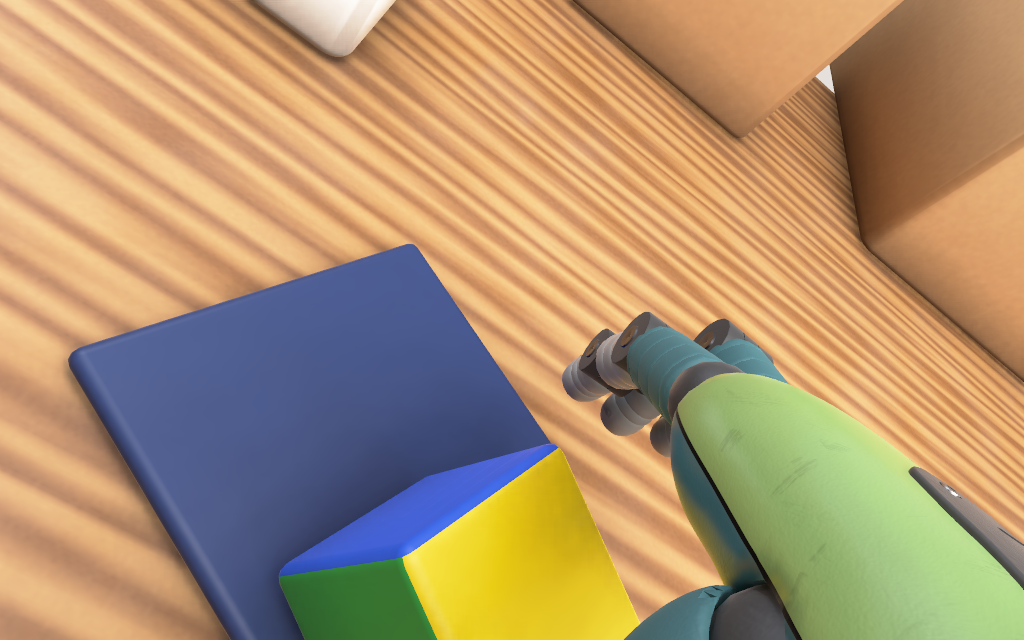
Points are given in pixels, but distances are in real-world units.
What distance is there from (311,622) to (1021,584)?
15.2 centimetres

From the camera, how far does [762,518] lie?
98 mm

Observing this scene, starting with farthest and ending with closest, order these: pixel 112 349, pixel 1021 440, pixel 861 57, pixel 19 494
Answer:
pixel 861 57
pixel 1021 440
pixel 112 349
pixel 19 494

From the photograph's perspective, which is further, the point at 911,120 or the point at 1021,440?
the point at 911,120

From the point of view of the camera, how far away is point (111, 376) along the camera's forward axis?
0.644ft

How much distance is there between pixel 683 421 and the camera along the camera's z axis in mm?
128

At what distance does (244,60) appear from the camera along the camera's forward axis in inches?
11.66

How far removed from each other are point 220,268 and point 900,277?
53.9cm

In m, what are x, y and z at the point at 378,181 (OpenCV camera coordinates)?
(-0.054, -0.056, 0.305)

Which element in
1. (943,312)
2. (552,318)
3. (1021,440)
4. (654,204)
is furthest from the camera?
(943,312)

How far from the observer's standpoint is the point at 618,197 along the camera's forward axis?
410 millimetres

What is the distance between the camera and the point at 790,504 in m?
0.097

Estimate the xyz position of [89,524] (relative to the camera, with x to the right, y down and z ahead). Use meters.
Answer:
(-0.103, 0.050, 0.183)

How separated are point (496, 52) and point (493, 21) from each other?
28 mm

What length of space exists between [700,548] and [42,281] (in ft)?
0.823

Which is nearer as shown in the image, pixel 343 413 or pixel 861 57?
pixel 343 413

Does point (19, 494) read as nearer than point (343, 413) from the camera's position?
Yes

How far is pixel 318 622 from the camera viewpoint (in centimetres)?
18.0

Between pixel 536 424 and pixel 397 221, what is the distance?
0.098 metres

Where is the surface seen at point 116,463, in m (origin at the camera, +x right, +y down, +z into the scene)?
(-0.102, 0.037, 0.194)

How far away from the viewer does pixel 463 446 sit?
251 mm

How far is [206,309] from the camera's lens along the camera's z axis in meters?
0.223

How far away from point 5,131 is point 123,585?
0.139m
